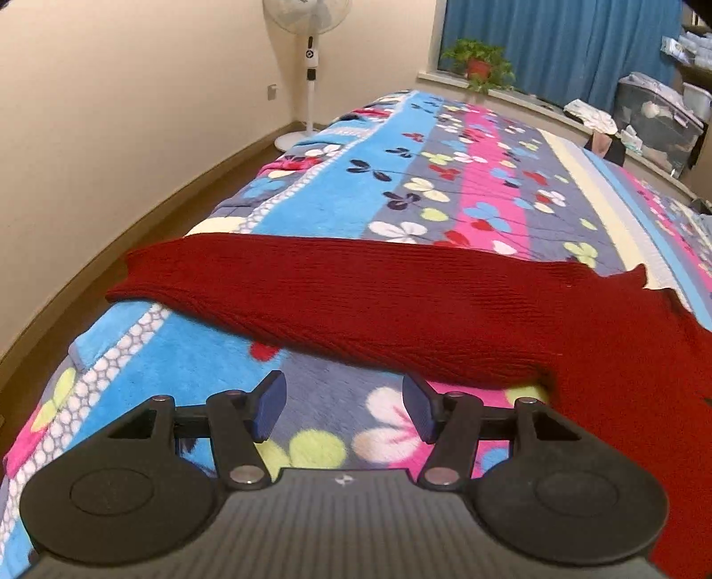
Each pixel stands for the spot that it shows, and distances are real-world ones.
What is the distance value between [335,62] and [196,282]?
6.034ft

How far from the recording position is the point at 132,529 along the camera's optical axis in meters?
0.037

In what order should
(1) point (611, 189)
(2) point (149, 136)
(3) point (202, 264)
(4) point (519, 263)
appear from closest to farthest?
(3) point (202, 264) → (4) point (519, 263) → (1) point (611, 189) → (2) point (149, 136)

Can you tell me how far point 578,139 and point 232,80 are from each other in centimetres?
188.9

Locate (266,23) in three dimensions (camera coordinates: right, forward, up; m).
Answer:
(-0.417, 1.253, 1.428)

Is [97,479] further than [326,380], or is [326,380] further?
[326,380]

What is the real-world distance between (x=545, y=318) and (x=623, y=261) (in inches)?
13.22

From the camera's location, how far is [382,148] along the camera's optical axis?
1.929 feet

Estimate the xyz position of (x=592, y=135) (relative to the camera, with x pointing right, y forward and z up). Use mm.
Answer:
(1410, 1324, 925)

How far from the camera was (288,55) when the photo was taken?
1.469m

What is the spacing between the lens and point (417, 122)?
780mm

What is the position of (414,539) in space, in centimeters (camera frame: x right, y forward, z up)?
(1.1, 4.3, -4.0)

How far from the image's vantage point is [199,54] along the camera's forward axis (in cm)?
102.4

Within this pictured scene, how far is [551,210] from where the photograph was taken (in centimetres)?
50.5

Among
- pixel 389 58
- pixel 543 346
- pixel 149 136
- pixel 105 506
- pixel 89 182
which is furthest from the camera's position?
pixel 389 58

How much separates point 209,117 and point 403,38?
1116 millimetres

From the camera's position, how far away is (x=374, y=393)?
0.230 metres

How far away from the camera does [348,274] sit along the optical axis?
30.9cm

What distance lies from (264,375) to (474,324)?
0.588 ft

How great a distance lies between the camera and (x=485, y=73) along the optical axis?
4.926ft

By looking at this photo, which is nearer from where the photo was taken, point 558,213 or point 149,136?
point 558,213

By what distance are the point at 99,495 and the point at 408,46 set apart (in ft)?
6.592

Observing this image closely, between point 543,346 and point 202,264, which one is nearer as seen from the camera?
point 543,346
